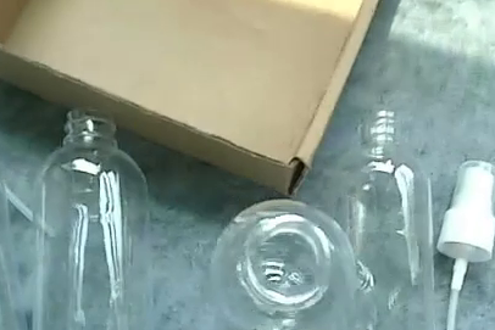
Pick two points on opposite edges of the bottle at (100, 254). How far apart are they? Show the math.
True size ≈ 4.4 cm
Endpoints: (38, 254), (148, 254)
Apparent size = 148 - 38 = 110 px
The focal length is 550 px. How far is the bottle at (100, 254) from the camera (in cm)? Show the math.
Distance = focal length × true size / apparent size = 550 × 4.4 / 110 = 22.0 cm
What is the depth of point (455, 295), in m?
0.240
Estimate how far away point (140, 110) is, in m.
0.207
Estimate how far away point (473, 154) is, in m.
0.262
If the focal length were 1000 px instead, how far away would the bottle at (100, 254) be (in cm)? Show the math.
Distance = focal length × true size / apparent size = 1000 × 4.4 / 110 = 40.0 cm
